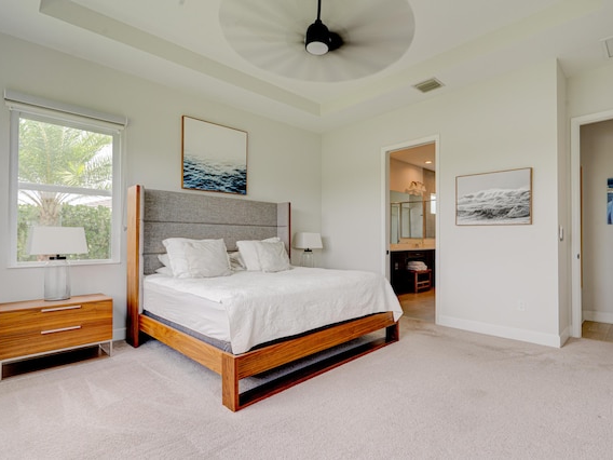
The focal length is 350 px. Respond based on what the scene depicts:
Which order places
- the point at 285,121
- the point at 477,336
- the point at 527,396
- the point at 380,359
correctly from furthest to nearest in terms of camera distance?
the point at 285,121, the point at 477,336, the point at 380,359, the point at 527,396

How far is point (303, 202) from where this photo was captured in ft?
17.8

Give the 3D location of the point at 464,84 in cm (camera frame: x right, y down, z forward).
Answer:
(182, -166, 388)

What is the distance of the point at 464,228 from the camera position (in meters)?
3.93

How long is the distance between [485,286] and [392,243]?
2.68 metres

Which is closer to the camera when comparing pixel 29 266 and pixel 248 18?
pixel 248 18

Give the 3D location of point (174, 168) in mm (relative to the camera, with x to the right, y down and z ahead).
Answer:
(-1522, -706, 4077)

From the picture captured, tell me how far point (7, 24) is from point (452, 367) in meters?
4.59

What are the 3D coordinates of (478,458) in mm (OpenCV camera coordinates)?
(827, 1094, 1621)

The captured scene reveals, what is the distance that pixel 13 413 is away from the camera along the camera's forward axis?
2150 millimetres

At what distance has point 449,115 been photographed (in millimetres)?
4090

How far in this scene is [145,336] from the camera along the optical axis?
3566mm

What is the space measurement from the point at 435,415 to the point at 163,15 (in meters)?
3.71

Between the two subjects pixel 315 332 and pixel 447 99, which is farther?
pixel 447 99

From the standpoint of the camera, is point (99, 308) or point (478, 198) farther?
point (478, 198)

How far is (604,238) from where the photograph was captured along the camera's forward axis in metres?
4.19

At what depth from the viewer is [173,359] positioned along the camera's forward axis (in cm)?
304

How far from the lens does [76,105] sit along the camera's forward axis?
3394 mm

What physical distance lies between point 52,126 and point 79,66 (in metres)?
0.64

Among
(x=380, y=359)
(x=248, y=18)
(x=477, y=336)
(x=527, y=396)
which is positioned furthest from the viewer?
(x=477, y=336)

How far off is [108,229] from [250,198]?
1763 millimetres

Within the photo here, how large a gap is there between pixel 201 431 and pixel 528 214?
3.45m

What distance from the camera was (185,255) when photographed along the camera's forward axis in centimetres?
341
